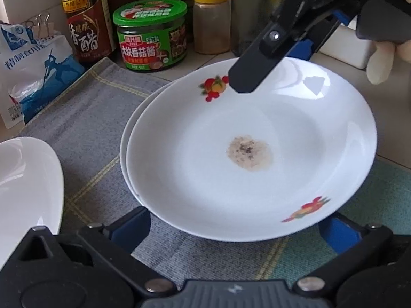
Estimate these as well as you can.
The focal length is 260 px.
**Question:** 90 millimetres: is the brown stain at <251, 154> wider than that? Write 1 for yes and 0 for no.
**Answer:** 0

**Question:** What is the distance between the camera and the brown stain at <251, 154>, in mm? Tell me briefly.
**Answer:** About 203 millimetres from the camera.

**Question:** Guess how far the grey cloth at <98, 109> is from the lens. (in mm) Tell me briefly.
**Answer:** Somewhere near 269 millimetres.

